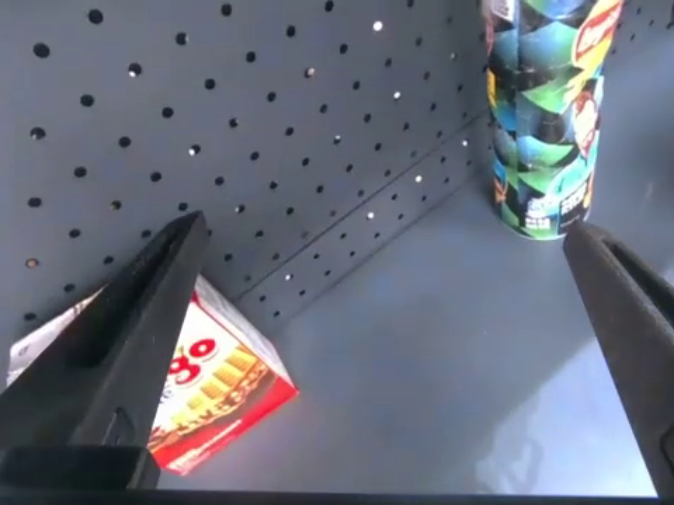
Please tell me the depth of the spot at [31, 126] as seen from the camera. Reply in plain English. Relative to the camera, the spot at [31, 126] sits at a depth of 201 millimetres.
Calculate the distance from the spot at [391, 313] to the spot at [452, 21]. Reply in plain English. The segment joining the spot at [391, 313] and the spot at [452, 21] has a length of 212 millimetres.
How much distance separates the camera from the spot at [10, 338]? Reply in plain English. The camera's distance to the spot at [10, 338] comes out to 253 millimetres.
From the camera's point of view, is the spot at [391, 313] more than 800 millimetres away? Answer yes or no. No
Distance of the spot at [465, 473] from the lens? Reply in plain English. The depth at the spot at [465, 473] is 288 millimetres.
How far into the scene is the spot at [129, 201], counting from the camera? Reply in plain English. The image puts the spot at [129, 201] at a depth of 245 millimetres.
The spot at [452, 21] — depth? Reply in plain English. The spot at [452, 21] appears at a camera distance of 288 millimetres.
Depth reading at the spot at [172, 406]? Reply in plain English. Relative to the camera, the spot at [172, 406] sits at a depth of 269 millimetres.
